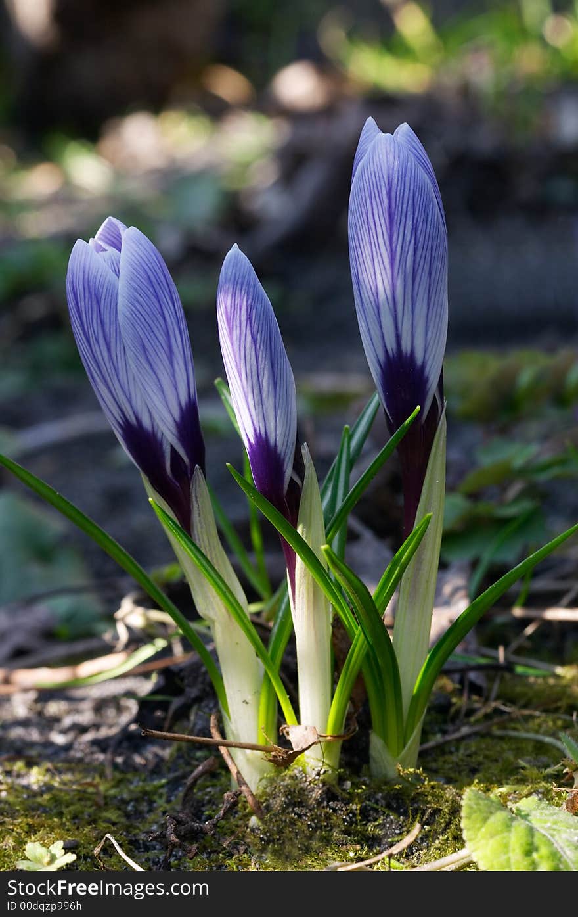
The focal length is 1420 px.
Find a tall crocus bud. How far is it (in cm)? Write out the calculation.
Pixel: (276, 465)
Endpoints: (236, 245), (320, 766)
Size in the image = √((320 - 236)² + (766 - 245)²) = 528 px
Real size ≈ 8.7 cm
Distance from the camera = focal length · real size / size in the image = 1420 · 8.7 / 528 = 23.4 cm
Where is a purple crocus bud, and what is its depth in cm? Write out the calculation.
Pixel: (400, 287)
Endpoints: (371, 118), (411, 526)
Size in the image = √((411 - 371)² + (526 - 118)²) = 410 px
Real size ≈ 6.7 cm
Distance from the camera = focal length · real size / size in the image = 1420 · 6.7 / 410 = 23.2 cm
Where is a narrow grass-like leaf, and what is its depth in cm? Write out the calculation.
Pixel: (229, 605)
Endpoints: (154, 501), (295, 722)
Size in the image = √((295 - 154)² + (722 - 501)²) = 262 px
Real size ≈ 4.6 cm
Distance from the camera = focal length · real size / size in the image = 1420 · 4.6 / 262 = 24.9 cm
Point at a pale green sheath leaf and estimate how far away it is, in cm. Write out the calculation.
Pixel: (420, 577)
Endpoints: (410, 764), (443, 415)
Size in the image = √((443 - 410)² + (764 - 415)²) = 351 px
Real size ≈ 6.2 cm
Distance from the camera = focal length · real size / size in the image = 1420 · 6.2 / 351 = 25.1 cm
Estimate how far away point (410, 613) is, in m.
0.25
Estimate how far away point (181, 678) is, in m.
0.30
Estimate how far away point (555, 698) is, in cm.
30.1
